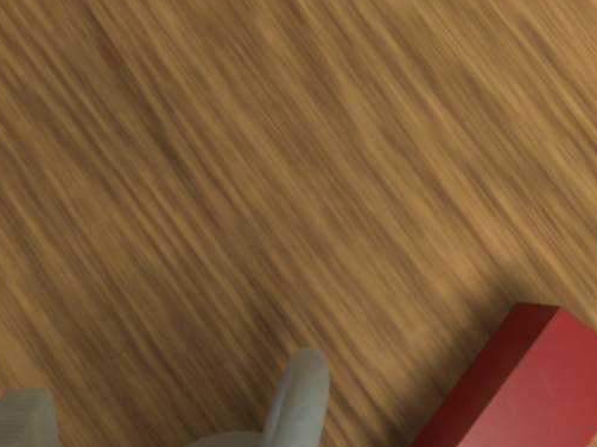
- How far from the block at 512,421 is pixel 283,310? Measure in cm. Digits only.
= 7.9
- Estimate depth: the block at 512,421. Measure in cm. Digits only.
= 18.3
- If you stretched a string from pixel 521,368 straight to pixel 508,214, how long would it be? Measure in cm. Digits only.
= 5.9
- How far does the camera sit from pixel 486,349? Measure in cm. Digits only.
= 21.5
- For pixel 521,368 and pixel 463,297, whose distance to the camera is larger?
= pixel 463,297
